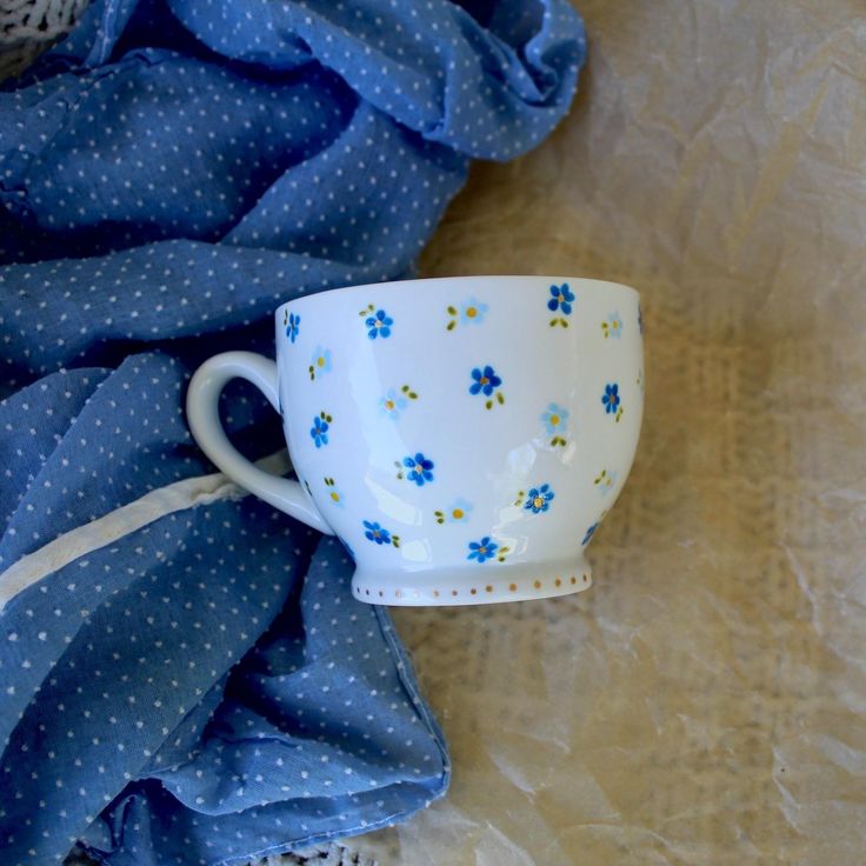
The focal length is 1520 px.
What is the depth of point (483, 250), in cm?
49.0
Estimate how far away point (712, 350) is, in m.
0.47
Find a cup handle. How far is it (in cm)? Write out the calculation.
Position in the image: (226, 451)
Endpoints: (205, 361), (325, 533)
Size in the image = sqrt((325 - 205)^2 + (533 - 361)^2) = 210 px
Actual size ≈ 6.0 cm
Distance from the camera = focal length * actual size / size in the image = 1520 * 6.0 / 210 = 43.4 cm
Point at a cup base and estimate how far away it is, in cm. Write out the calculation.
Position in the image: (472, 585)
Endpoints: (352, 590), (590, 578)
Size in the image = sqrt((590 - 352)^2 + (590 - 578)^2) = 238 px
Actual size ≈ 6.4 cm
Distance from the camera = focal length * actual size / size in the image = 1520 * 6.4 / 238 = 40.9 cm
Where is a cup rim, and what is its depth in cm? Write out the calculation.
Position in the image: (444, 281)
Endpoints: (274, 313), (634, 288)
Size in the image = sqrt((634 - 274)^2 + (313 - 288)^2) = 361 px
Actual size ≈ 9.1 cm
Distance from the camera = focal length * actual size / size in the image = 1520 * 9.1 / 361 = 38.3 cm
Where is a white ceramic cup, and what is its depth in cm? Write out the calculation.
Position in the image: (448, 428)
Endpoints: (191, 428), (639, 428)
Size in the image = 639 - 191 = 448 px
Actual size ≈ 11.6 cm
Distance from the camera = focal length * actual size / size in the image = 1520 * 11.6 / 448 = 39.4 cm
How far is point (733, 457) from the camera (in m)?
0.47
